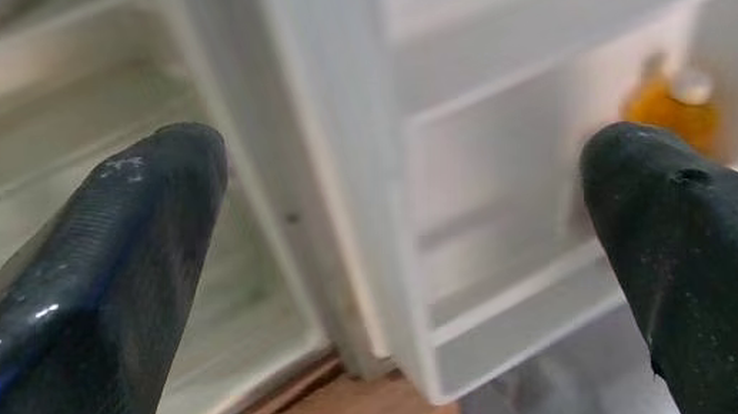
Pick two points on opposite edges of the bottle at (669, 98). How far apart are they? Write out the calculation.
Physical size ≈ 6.7 cm
Edges: (643, 86), (717, 119)
Size in the image = √((717 − 643)² + (119 − 86)²) = 81 px
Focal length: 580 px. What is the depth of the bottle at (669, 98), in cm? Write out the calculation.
Distance = focal length × physical size / size in the image = 580 × 6.7 / 81 = 48.0 cm
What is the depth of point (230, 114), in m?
0.343
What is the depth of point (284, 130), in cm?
37.3
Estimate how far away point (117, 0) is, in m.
0.397
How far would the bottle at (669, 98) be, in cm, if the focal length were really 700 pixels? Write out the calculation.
Distance = focal length × physical size / size in the image = 700 × 6.7 / 81 = 57.9 cm
